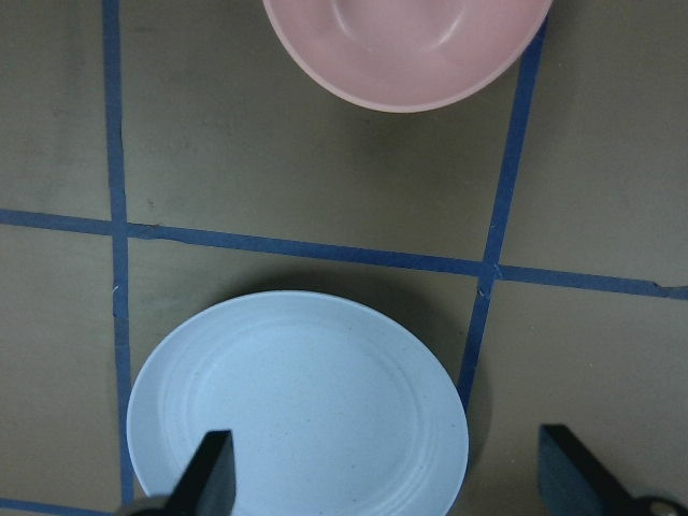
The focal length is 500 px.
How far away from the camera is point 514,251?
31.1 centimetres

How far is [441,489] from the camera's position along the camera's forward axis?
344 millimetres

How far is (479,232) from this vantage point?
30.8 cm

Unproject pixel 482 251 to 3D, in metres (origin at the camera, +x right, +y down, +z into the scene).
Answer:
(0.085, -0.004, 0.312)

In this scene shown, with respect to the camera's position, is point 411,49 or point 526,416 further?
point 526,416

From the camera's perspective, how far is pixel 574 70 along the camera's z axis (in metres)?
0.278

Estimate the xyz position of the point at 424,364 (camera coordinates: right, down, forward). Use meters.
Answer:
(0.049, 0.067, 0.315)

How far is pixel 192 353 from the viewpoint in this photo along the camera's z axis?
0.329 m

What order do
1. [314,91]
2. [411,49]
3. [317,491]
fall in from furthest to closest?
[317,491]
[314,91]
[411,49]

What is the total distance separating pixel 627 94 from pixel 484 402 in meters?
0.212

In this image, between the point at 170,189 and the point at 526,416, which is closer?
the point at 170,189

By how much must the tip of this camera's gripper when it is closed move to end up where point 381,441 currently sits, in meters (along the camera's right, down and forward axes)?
(0.013, 0.071, 0.191)

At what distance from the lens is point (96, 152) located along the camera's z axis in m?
0.304

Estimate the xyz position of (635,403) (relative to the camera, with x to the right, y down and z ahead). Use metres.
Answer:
(0.197, 0.099, 0.338)

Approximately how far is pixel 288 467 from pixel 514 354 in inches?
7.05

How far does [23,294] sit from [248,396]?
16.6 centimetres

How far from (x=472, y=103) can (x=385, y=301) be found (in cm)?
13.2

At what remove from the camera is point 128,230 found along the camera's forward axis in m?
0.318

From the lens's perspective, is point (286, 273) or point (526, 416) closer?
point (286, 273)

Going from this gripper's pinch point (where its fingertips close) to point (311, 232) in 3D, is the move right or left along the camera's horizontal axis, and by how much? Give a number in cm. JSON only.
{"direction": "left", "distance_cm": 3.4}

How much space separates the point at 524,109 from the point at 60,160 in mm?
278

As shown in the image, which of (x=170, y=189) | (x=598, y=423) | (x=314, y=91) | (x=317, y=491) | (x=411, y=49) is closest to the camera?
(x=411, y=49)

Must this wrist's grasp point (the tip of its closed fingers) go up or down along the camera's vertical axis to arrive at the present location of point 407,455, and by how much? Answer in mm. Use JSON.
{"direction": "down", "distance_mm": 81}

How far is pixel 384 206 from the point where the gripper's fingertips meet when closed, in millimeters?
171

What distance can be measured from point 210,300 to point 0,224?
14.2 cm

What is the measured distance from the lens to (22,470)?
38.1cm

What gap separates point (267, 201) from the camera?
1.011 ft
